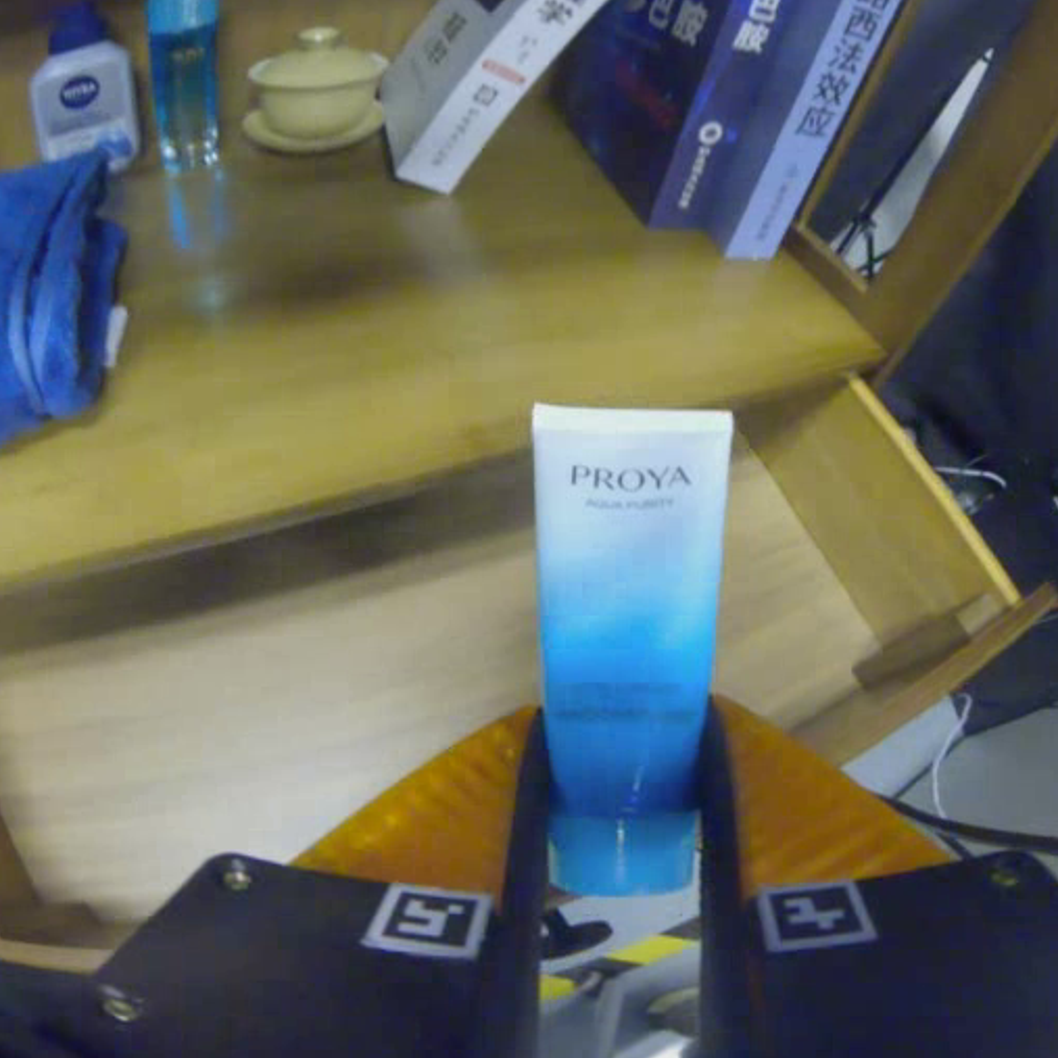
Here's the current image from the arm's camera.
- If the camera were level and pointing due south, would the drawer at pixel <147, 716> be toward the east or west?
A. west
B. east
- B.
- Compared with the left side of the image, does the right side show more or less of the drawer at pixel <147, 716>?
A. less
B. more
- A.
- Which way should the gripper drift, left or right, to steer clear of the saucer at pixel <257, 132>?
A. right
B. left
- A.
- Starting from the centre of the picture, which direction leads away from the saucer at pixel <257, 132>, right or left?
A. left
B. right
- B.
